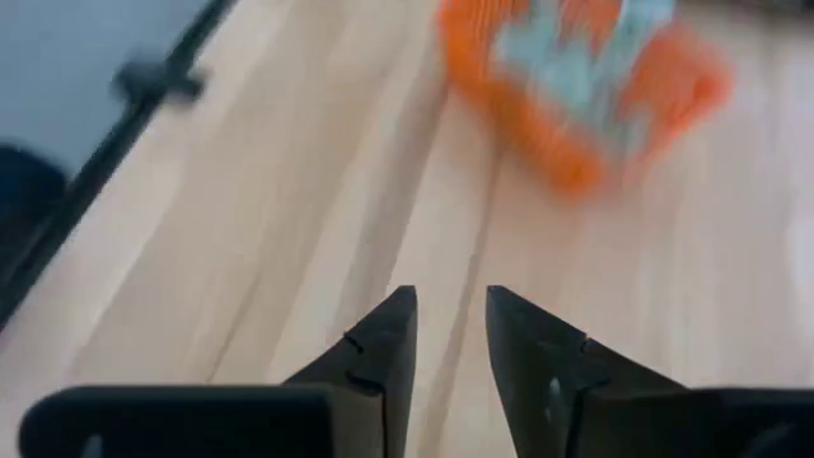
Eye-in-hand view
Q1. camera image wise should i go up or down to be aiming at the orange bin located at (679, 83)
Use a full sentence.
A1. To point right at the orange bin, the image-frame shift for the gripper is up.

Q2. By how much should the gripper move forward to bring its tips level with the orange bin? Answer in inches. Use a full sentence.
A2. Only counting the approach direction, the orange bin is forward of the fingertip plane by 6.6 inches.

Q3. The orange bin: left or right of the hand? Use a full sentence.
A3. In the photo, the orange bin is found to the right of the gripper.

